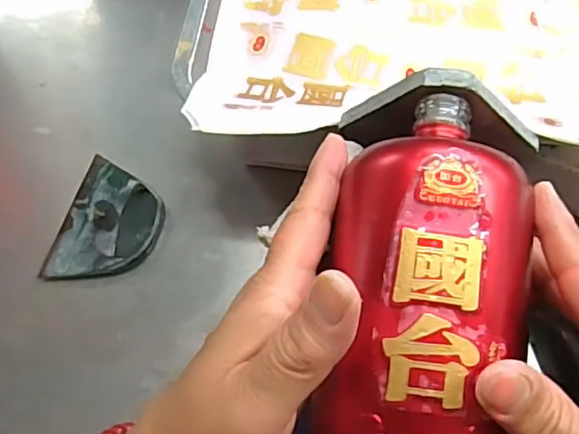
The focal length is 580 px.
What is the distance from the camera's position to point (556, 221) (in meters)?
0.219

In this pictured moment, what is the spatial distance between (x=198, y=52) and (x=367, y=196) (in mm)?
178

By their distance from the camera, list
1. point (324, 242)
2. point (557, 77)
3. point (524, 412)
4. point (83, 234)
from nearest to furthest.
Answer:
point (524, 412)
point (324, 242)
point (557, 77)
point (83, 234)

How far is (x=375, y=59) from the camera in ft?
1.176

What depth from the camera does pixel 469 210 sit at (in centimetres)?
20.6

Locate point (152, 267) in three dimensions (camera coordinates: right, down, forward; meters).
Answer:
(-0.082, 0.032, 0.374)

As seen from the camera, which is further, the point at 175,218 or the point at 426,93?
the point at 175,218

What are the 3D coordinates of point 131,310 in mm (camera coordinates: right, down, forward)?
(-93, 57, 369)

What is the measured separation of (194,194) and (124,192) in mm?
43

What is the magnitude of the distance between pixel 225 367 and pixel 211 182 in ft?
0.660

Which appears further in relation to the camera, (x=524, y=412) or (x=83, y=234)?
(x=83, y=234)

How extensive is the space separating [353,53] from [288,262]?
0.615 ft

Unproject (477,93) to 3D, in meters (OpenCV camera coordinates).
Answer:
(0.084, -0.055, 0.252)

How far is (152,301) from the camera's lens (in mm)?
369

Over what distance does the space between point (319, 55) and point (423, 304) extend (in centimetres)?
21.3

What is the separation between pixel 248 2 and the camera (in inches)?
15.22

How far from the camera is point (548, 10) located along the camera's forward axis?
0.367m

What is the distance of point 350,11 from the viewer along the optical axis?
0.383 metres

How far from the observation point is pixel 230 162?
15.44 inches

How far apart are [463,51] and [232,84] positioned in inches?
5.59

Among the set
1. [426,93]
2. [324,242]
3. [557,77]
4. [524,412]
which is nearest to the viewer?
[524,412]

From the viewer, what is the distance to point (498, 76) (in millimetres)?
343

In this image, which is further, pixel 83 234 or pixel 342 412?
pixel 83 234
